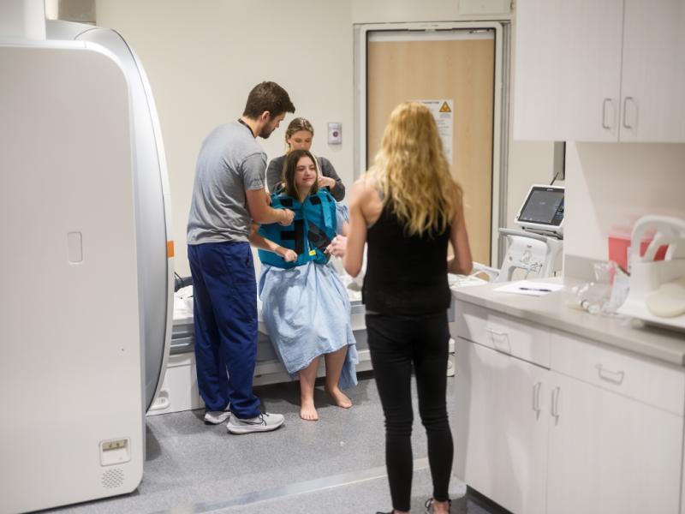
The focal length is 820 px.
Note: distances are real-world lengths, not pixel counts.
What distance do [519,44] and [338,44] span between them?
9.64 feet

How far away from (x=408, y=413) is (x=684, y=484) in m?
0.84

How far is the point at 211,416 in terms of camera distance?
153 inches

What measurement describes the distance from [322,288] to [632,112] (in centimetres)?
188

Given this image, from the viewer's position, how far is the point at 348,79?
5762 mm

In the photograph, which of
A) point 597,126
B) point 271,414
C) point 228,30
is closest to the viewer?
point 597,126

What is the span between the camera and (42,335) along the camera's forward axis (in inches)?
115

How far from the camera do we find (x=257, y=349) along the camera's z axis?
3969 mm

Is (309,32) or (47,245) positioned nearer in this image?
(47,245)

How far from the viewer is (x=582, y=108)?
2.72 m

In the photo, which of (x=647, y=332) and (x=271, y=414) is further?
(x=271, y=414)

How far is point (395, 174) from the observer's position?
8.18ft

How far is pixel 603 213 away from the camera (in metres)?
3.03

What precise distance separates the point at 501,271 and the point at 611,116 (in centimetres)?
166

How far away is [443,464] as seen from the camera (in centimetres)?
272

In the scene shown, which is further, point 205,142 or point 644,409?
point 205,142

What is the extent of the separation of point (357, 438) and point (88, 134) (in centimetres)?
176

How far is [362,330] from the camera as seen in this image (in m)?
4.43

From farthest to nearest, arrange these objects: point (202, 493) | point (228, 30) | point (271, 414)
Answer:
point (228, 30), point (271, 414), point (202, 493)

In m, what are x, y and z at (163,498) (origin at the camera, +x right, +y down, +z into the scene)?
(-0.68, 0.92, 3.15)

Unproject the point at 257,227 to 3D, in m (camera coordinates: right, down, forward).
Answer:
(-0.40, -0.14, 3.85)

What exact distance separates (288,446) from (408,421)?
1.14 metres

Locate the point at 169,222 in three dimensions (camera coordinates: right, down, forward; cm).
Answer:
(-70, -14, 332)
